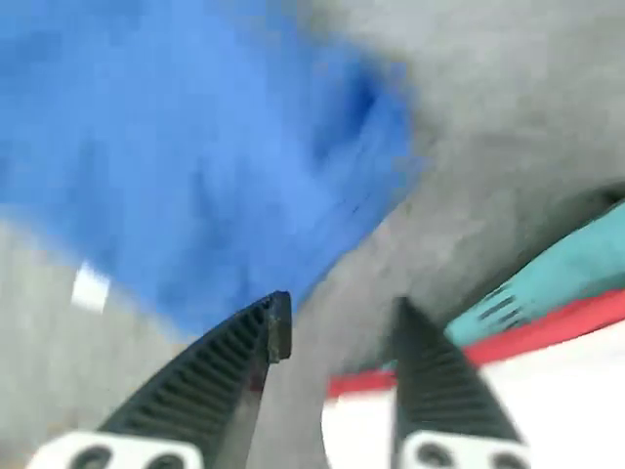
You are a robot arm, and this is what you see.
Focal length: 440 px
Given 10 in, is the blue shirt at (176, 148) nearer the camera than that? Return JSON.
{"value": true}
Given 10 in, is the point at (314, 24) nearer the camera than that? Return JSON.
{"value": true}
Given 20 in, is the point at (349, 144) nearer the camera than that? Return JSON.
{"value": true}
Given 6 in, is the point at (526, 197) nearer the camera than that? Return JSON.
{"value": false}
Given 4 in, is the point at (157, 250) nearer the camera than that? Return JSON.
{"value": false}
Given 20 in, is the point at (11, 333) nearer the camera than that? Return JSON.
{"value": true}
